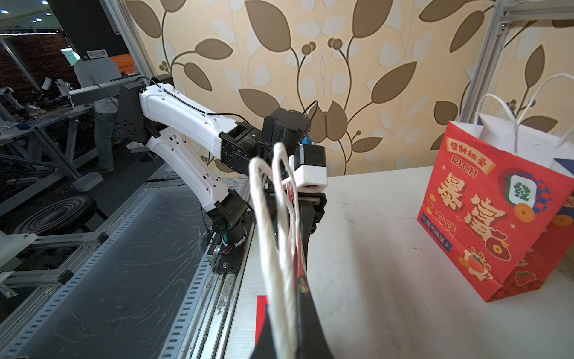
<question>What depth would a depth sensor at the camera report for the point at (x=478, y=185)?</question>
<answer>Roughly 357 mm.</answer>
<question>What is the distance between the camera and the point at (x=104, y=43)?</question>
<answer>Roughly 708 mm.</answer>
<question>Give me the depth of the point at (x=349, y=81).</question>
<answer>Roughly 645 mm.</answer>
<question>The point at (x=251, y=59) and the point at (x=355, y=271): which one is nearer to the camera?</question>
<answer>The point at (x=355, y=271).</answer>
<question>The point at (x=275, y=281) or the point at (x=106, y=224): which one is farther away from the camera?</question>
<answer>The point at (x=106, y=224).</answer>
